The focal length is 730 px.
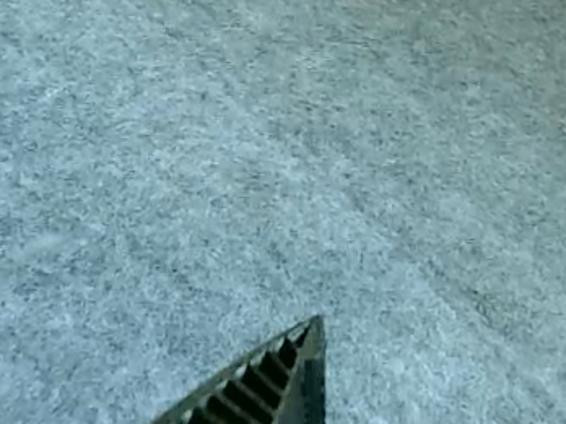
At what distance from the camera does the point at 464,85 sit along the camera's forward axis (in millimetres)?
300

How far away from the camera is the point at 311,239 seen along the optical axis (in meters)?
0.235

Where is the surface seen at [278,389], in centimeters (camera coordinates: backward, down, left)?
(-11.6, 2.8, 0.1)

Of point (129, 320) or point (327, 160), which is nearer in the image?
point (129, 320)

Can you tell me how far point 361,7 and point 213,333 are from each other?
176 mm

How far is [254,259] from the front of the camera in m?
0.228

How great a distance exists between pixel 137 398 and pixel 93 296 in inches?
1.32

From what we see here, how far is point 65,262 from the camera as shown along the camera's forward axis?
21.7 centimetres

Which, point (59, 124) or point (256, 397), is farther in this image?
point (59, 124)

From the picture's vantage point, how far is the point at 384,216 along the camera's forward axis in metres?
0.247

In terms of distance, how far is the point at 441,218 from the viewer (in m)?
0.250

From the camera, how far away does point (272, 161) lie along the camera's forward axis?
255 mm

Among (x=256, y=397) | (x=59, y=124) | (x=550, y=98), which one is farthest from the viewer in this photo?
(x=550, y=98)

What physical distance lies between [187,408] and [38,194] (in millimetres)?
143

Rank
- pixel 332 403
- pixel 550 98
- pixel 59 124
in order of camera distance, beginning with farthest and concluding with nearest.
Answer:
pixel 550 98, pixel 59 124, pixel 332 403

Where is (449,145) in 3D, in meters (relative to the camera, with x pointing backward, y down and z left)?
(-0.274, -0.025, -0.063)

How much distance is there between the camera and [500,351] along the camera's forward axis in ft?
0.717

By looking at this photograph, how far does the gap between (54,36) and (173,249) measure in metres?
0.101

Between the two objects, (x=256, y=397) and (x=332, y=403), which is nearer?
(x=256, y=397)

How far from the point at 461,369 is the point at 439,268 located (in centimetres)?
3.7

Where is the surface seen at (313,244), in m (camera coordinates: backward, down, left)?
(-0.235, 0.010, -0.010)

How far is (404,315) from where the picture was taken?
8.74 inches

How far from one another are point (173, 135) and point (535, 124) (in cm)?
14.5
